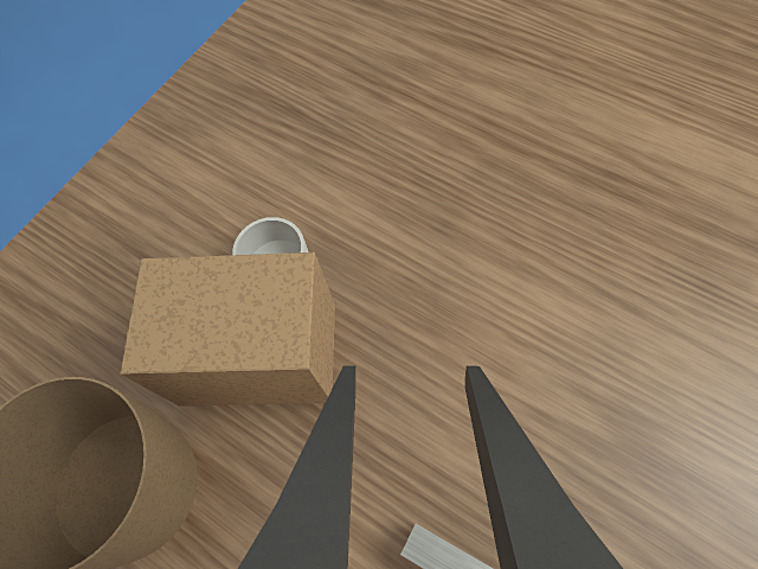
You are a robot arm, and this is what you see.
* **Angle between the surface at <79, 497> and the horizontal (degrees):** 0
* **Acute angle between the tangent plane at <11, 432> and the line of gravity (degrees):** 1
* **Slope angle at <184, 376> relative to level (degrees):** 88
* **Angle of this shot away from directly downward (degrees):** 24
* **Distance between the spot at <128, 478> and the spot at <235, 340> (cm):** 12
